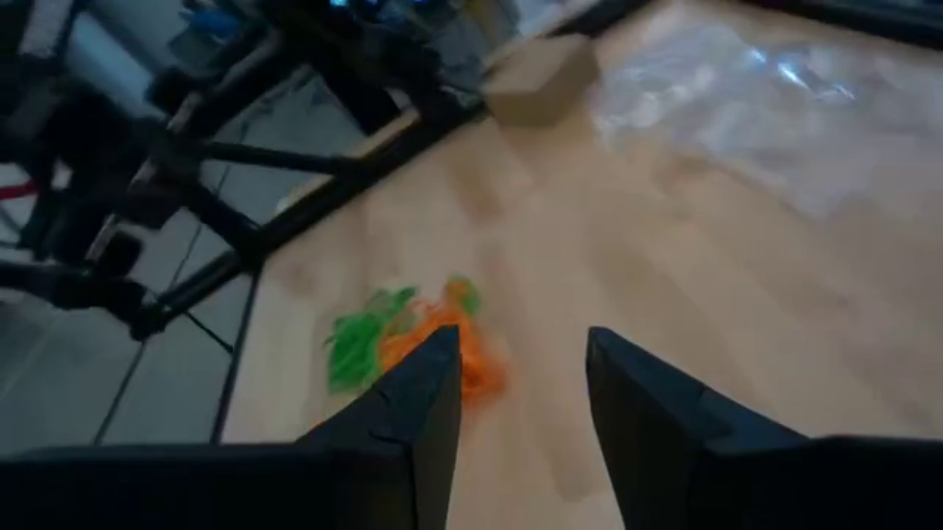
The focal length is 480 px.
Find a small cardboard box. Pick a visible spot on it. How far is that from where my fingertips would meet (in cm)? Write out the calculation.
Where the fingertips would meet: pixel (522, 348), depth: about 10.9 cm
Small cardboard box: pixel (538, 83), depth: about 54.5 cm
Forward = object depth - fingertip depth = 54.5 - 10.9 = 43.6 cm
Right of the fingertips: about 6.0 cm
Down from the fingertips: about -22.8 cm
Straight-line distance = sqrt(forward^2 + right^2 + down^2) = sqrt(43.6^2 + 6.0^2 + (-22.8)^2) = 49.6 cm
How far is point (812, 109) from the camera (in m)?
0.372
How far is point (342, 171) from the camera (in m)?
0.714
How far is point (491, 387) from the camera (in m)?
0.365
